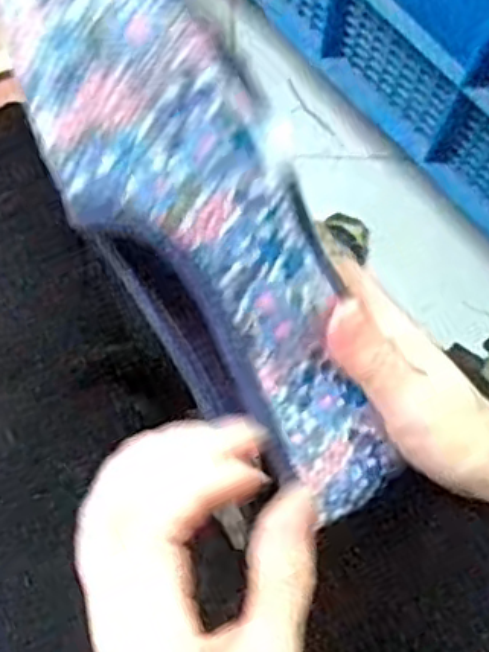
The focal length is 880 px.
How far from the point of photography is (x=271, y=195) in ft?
1.015

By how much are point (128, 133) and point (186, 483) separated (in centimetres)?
11.7

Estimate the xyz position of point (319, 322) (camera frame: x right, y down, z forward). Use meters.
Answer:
(0.028, -0.001, 0.337)

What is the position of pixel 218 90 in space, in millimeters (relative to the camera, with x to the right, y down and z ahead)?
(-9, -77, 290)

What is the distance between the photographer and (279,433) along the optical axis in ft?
1.125

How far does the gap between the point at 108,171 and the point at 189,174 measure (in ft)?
0.089

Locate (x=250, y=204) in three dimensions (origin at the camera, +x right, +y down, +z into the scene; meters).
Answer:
(0.002, -0.042, 0.307)

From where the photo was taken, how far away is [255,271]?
12.53 inches

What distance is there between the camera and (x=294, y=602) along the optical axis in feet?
0.948

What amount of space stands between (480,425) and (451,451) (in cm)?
1.7

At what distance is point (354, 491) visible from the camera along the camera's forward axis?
365mm

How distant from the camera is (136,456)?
30.3 cm

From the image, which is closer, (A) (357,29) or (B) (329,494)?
(B) (329,494)

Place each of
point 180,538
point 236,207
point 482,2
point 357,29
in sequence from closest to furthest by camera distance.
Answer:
point 180,538
point 236,207
point 482,2
point 357,29

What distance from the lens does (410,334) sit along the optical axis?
14.69 inches

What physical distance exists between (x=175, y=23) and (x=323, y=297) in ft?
0.375

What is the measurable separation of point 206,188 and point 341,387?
0.105 m

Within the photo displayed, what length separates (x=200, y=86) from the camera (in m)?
0.287

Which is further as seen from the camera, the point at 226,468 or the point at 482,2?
the point at 482,2

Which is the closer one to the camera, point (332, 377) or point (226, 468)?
point (226, 468)

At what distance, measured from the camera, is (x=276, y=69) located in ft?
3.093

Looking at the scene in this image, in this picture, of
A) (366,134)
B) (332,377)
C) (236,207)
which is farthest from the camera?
(366,134)

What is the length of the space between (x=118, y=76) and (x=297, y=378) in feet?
0.439
